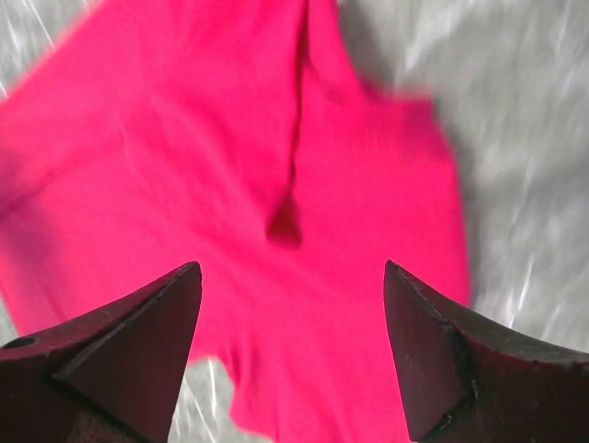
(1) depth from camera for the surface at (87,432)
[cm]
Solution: 7.4
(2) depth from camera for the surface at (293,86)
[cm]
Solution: 23.4
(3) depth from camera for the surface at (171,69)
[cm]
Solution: 28.2
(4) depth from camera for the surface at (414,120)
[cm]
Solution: 21.1
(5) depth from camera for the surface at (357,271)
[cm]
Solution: 24.6
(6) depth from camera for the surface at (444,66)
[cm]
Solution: 20.1
